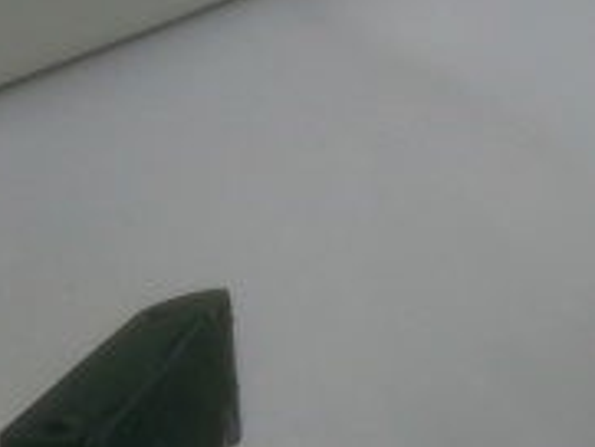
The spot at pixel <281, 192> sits 27.5 cm from the camera.
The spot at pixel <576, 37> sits 31.7 cm from the camera.
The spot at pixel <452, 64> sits 31.4 cm from the camera.
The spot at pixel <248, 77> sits 32.5 cm from the camera.
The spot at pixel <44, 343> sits 24.3 cm from the camera.
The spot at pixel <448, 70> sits 31.2 cm from the camera.
